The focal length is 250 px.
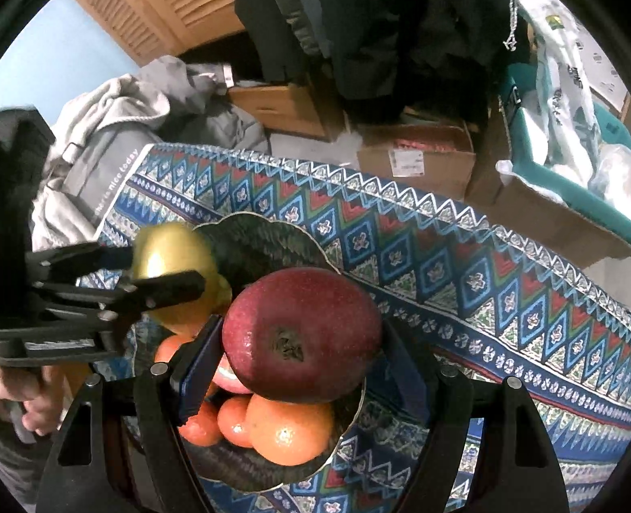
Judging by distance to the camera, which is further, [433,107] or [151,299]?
[433,107]

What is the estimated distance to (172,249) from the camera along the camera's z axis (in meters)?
0.136

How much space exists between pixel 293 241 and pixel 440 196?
5.16 inches

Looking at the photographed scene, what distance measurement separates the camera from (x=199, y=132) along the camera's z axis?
0.629m

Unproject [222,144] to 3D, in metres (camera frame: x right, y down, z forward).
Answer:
(-0.289, -0.350, 0.685)

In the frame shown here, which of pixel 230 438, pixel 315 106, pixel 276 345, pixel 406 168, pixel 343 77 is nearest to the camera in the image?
pixel 276 345

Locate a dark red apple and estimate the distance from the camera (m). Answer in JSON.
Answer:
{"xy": [302, 338], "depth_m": 0.085}

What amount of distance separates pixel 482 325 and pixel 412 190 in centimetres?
12.6

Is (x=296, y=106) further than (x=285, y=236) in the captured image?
Yes

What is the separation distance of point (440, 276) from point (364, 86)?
31.5 centimetres

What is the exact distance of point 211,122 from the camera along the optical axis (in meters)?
0.646

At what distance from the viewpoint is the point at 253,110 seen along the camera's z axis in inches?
27.70

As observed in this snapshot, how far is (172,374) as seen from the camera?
6.6 cm

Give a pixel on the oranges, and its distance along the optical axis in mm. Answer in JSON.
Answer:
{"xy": [290, 434], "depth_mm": 123}

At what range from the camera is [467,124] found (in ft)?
1.513

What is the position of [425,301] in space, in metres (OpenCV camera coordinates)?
(0.084, 0.034, 0.174)

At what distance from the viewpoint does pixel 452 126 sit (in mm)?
468

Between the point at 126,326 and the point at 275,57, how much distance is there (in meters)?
0.496

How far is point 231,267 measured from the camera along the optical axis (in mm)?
249
